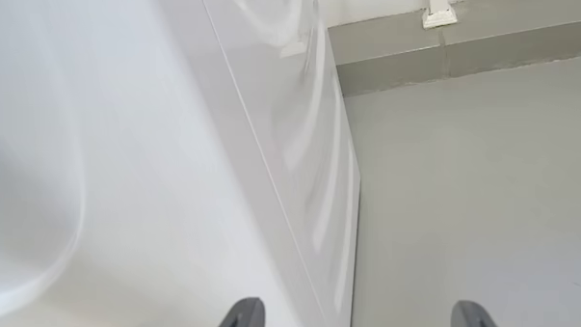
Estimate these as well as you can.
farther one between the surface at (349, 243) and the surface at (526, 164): the surface at (526, 164)
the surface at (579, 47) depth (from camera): 87.4 cm
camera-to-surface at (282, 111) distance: 38.4 cm
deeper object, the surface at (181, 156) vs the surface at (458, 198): the surface at (458, 198)
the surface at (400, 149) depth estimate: 81.5 cm
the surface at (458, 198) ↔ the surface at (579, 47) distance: 45.3 cm
